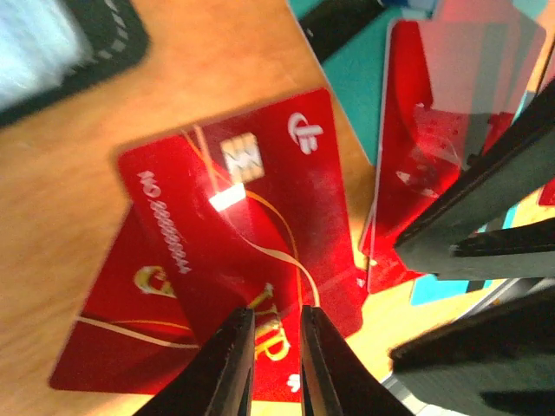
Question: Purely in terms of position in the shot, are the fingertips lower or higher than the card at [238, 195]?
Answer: lower

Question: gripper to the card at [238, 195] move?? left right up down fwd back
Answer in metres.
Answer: 0.010 m left, 0.038 m up, 0.006 m forward

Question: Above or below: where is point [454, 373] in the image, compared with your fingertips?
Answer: below

